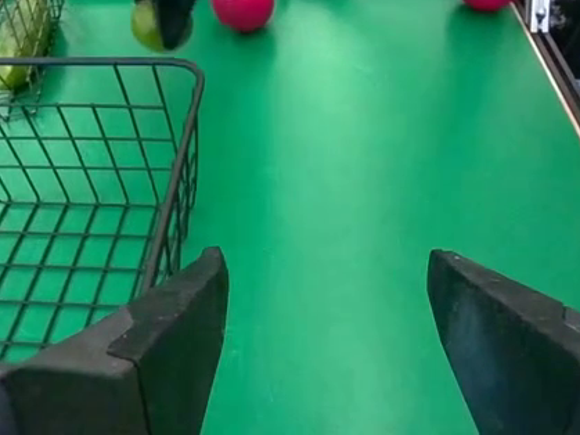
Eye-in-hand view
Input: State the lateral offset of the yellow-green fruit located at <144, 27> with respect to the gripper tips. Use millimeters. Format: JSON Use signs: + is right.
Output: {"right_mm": -144}
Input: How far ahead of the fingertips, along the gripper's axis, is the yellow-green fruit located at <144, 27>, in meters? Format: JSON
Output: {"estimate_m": 0.340}
